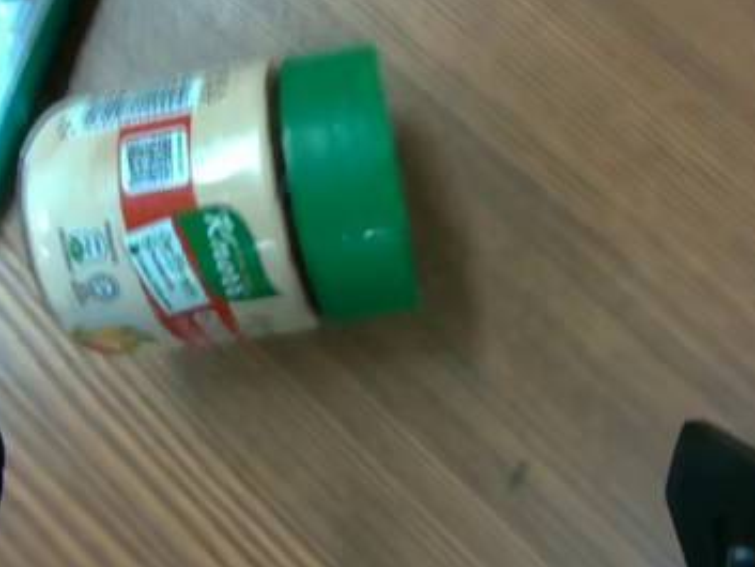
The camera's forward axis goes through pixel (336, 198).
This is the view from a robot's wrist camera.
Find the displacement vector from the gripper fingertips to the jar, in cm, with components along the camera axes, x right, y down, z forward.

(-2.5, -3.0, 5.3)

